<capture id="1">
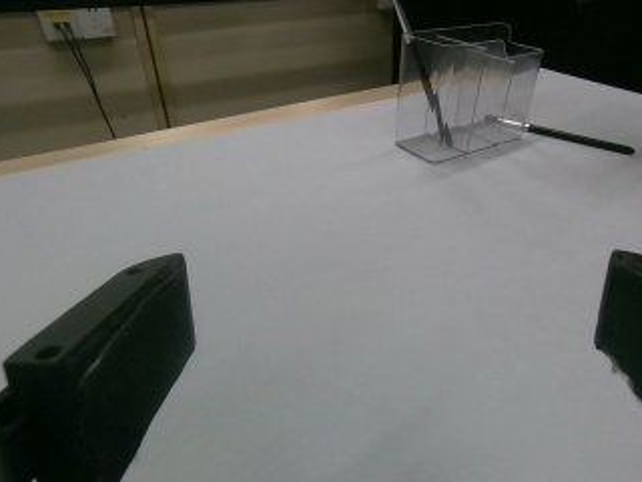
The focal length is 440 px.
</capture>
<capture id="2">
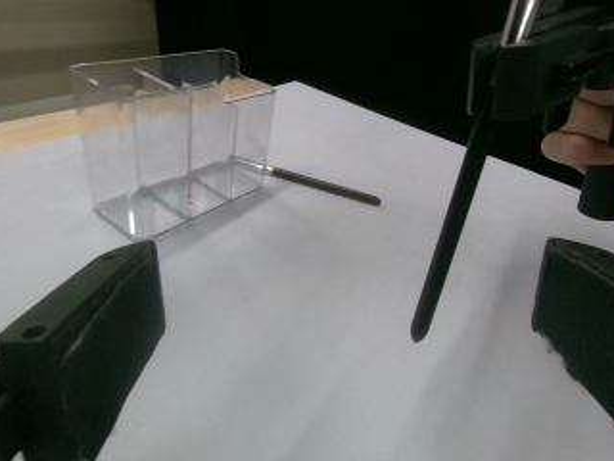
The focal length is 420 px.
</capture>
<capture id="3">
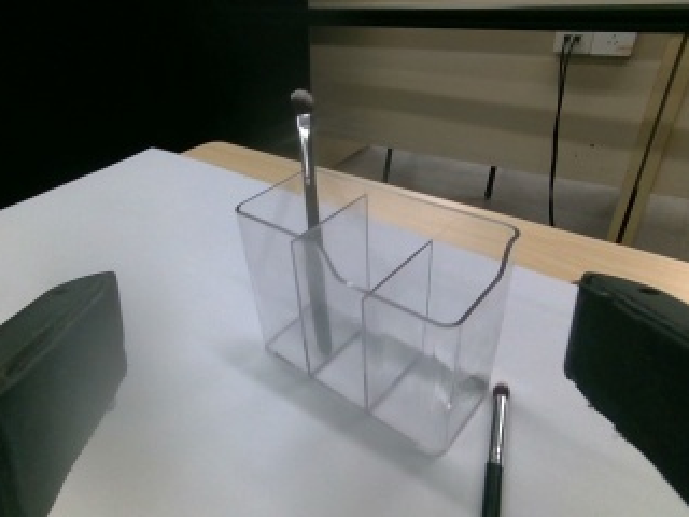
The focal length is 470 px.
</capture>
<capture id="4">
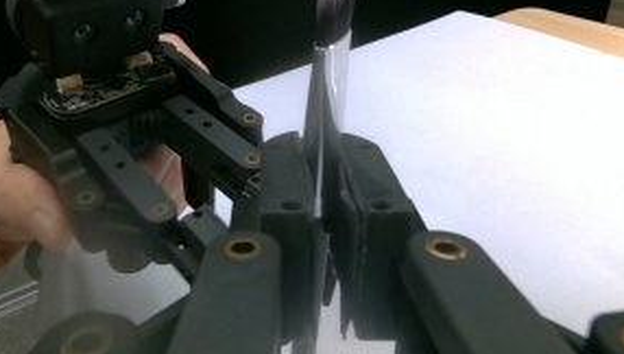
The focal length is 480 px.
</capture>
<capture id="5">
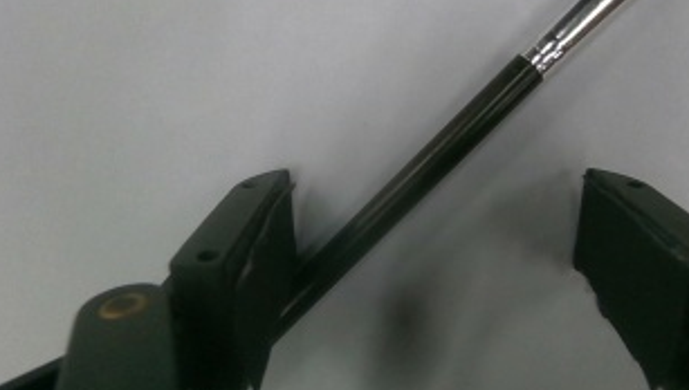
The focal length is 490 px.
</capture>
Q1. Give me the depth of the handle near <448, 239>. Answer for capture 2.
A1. Maybe 15.2 cm.

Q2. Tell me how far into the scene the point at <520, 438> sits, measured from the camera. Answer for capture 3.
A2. Close to 23.9 cm.

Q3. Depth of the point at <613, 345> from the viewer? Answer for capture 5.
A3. Depth: 10.5 cm.

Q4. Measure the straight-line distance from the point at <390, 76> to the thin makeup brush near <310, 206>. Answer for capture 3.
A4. Approximately 138.5 cm.

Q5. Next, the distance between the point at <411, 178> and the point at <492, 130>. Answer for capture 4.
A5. About 8.2 cm apart.

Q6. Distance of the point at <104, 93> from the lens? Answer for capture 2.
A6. Roughly 22.5 cm from the viewpoint.

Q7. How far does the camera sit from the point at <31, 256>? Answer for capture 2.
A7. The camera is 25.0 cm from the point at <31, 256>.

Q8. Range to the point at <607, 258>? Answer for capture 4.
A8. The camera is 26.1 cm from the point at <607, 258>.

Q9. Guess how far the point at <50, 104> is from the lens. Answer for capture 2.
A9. About 136.1 cm.

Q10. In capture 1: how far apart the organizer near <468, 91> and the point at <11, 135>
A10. roughly 134.6 cm

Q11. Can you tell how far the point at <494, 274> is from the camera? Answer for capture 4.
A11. The point at <494, 274> sits about 6.8 cm away.

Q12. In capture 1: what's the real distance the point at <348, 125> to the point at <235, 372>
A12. Approximately 32.0 cm.

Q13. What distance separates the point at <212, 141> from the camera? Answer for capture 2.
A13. 27.8 cm from the camera.

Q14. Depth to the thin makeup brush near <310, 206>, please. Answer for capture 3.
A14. I'd say 27.0 cm.

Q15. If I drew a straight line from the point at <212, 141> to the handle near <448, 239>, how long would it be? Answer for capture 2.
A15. I'd say 18.2 cm.

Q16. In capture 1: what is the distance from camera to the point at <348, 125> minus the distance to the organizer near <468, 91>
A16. 10.6 cm, approximately.

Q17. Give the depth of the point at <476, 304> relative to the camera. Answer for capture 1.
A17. Somewhere near 23.8 cm.

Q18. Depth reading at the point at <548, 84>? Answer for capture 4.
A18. That's 40.9 cm.

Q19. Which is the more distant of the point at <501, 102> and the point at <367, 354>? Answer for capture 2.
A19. the point at <367, 354>

